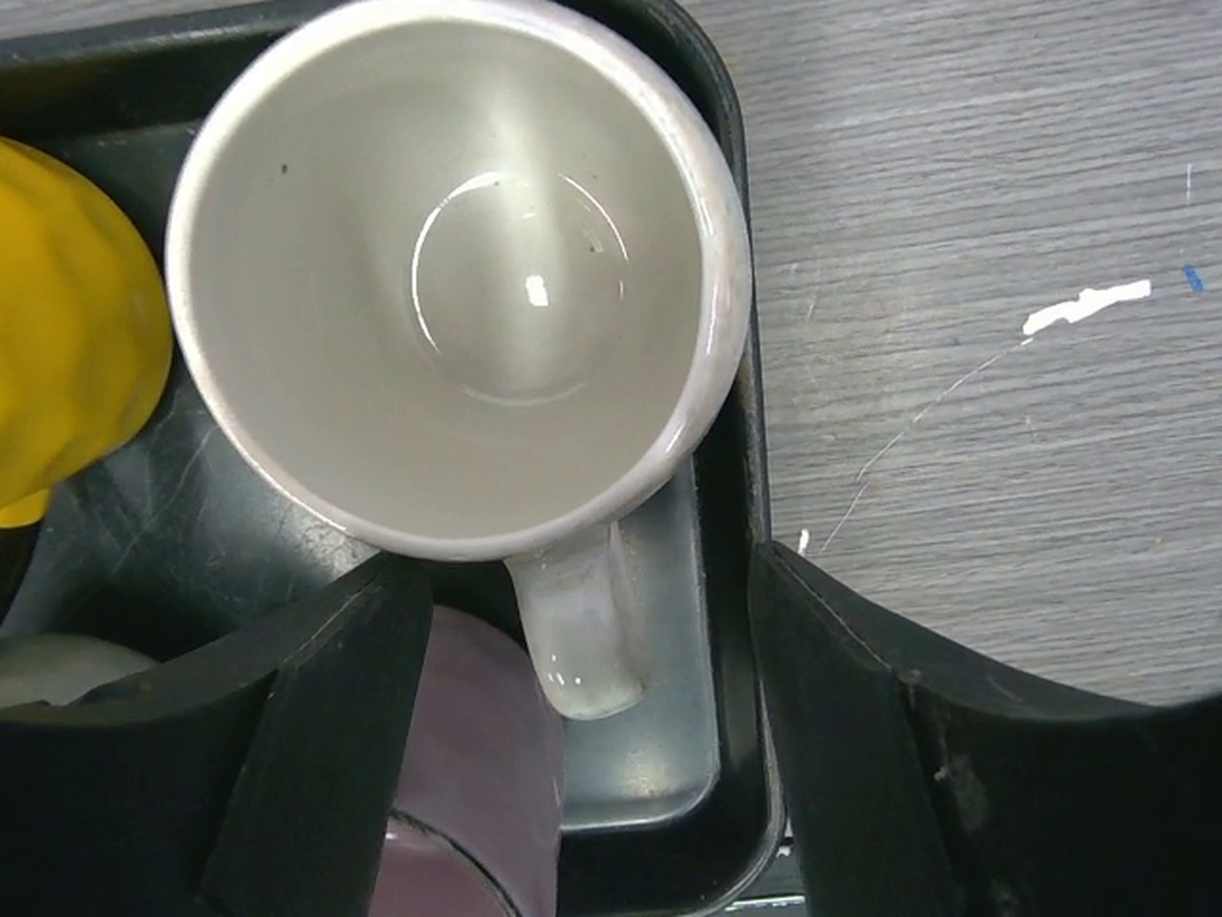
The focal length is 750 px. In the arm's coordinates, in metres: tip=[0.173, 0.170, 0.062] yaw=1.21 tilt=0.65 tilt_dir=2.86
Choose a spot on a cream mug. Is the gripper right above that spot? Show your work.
Cream mug: pixel (461, 249)
Where the gripper would land: (589, 556)
Gap right in the image ≈ -0.027 m
Gap up in the image ≈ 0.059 m
Image right, in the arm's axes = (cos(yaw), sin(yaw)) = (cos(1.21), sin(1.21)) = (0.353, 0.936)
Image up, in the arm's axes = (-sin(yaw), cos(yaw)) = (-0.936, 0.353)
Move = gap right × image right + gap up × image up = -0.027 × (0.353, 0.936) + 0.059 × (-0.936, 0.353) = (-0.065, -0.004) m
New position = tip + move = (0.173, 0.170) + (-0.065, -0.004) = (0.108, 0.166) m
Distance to move = √((-0.065)² + (-0.004)²) = 0.065 m
Lined up (within 0.02 m)? 0.065 ≥ 0.02, so no
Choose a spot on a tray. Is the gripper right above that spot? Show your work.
Tray: pixel (167, 545)
Where the gripper would land: (589, 556)
Gap right in the image ≈ -0.122 m
Gap up in the image ≈ -0.017 m
Image right, in the arm's axes = (cos(yaw), sin(yaw)) = (cos(1.21), sin(1.21)) = (0.353, 0.936)
Image up, in the arm's axes = (-sin(yaw), cos(yaw)) = (-0.936, 0.353)
Move = gap right × image right + gap up × image up = -0.122 × (0.353, 0.936) + (-0.017) × (-0.936, 0.353) = (-0.027, -0.120) m
New position = tip + move = (0.173, 0.170) + (-0.027, -0.120) = (0.146, 0.050) m
Distance to move = √((-0.027)² + (-0.120)²) = 0.123 m
Lined up (within 0.02 m)? 0.123 ≥ 0.02, so no
